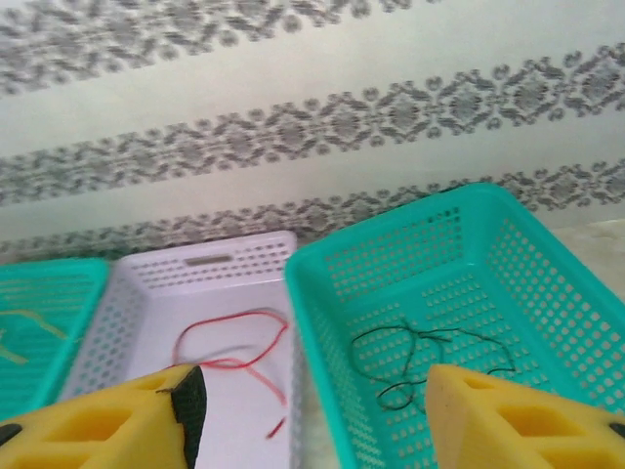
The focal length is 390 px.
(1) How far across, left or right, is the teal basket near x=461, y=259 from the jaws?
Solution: Right by 0.19 meters.
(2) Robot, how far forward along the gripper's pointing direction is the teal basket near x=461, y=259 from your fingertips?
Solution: 0.35 meters.
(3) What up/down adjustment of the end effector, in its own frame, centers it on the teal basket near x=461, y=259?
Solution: Down by 0.16 meters.
